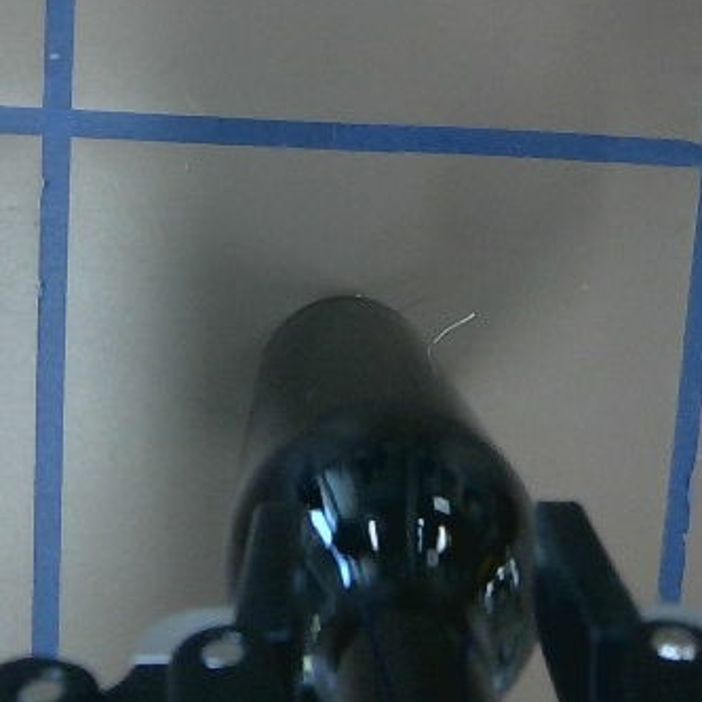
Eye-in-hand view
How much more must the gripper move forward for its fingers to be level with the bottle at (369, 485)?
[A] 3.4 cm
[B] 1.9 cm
A
